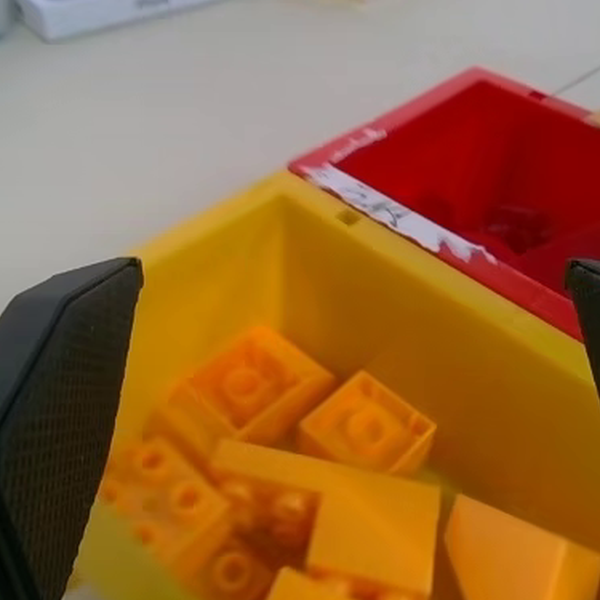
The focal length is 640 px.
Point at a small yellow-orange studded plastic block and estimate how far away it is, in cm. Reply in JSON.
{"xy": [258, 384], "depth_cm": 21.4}
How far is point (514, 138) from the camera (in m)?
0.282
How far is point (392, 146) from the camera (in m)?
0.251
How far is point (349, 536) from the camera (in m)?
0.164
